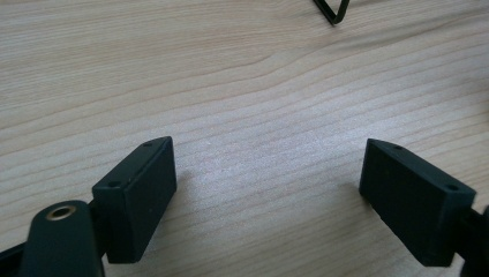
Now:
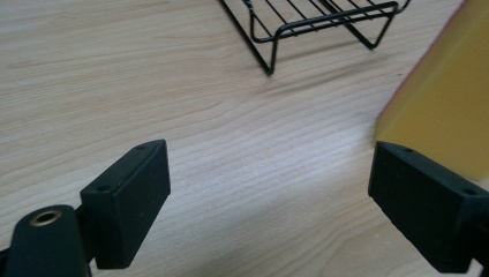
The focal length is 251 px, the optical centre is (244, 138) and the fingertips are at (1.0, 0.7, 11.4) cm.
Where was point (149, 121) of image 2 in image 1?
[173, 76]
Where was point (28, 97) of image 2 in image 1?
[20, 39]
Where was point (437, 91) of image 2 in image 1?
out of view
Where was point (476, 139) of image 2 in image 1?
out of view
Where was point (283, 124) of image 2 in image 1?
[356, 89]
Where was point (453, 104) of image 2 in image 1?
out of view
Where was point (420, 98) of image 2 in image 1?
out of view
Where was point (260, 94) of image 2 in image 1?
[322, 47]
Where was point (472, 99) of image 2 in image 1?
out of view
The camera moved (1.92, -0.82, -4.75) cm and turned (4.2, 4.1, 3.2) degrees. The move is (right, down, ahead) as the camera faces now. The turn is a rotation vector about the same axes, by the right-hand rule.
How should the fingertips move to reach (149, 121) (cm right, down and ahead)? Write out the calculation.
Same point in image 1: (173, 76)
Lens distortion: small
Without the rotation = (173, 76) rotated by (-4.2, -4.1, -3.2) degrees = (151, 99)
Shift in y = 99 - 121 = -22 px
Pixels from centre = 99 - 138 = -39 px
Depth = (focal length * move down - pixels from centre * move ahead) / shift = (251 * (-0.82) - (-39) * (-4.75)) / (-22) = (-205.82 - 185.25) / (-22) = -391.07 / (-22) = 17.8 cm
Right of the camera = (x - centre x) * depth / focal length = (149 - 244) * 17.8 / 251 = -6.7 cm
Down from the camera = (y - centre y) * depth / focal length = (121 - 138) * 17.8 / 251 = -1.2 cm
From the fingertips = (right, down, depth) - fingertips = (-6.7, -1.2, 17.8) - (1.0, 0.7, 11.4) = (-7.7, -1.9, 6.4) cm
Is that point where the fingertips would close? no
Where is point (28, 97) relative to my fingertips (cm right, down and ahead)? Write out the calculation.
Same point in image 1: (20, 39)
Lens distortion: small
Without the rotation = (20, 39) rotated by (-4.2, -4.1, -3.2) degrees = (-13, 67)
Shift in x = -13 - 28 = -41 px
Pixels from centre = -13 - 244 = -257 px
Depth = (focal length * move right - pixels from centre * move ahead) / shift = (251 * 1.92 - (-257) * (-4.75)) / (-41) = (481.92 - 1220.75) / (-41) = -738.83 / (-41) = 18.0 cm
Right of the camera: about -15.7 cm
Down from the camera: about -3.0 cm
From the fingertips = (right, down, depth) - fingertips = (-15.7, -3.0, 18.0) - (1.0, 0.7, 11.4) = (-16.7, -3.7, 6.6) cm
Is that point where the fingertips would close? no
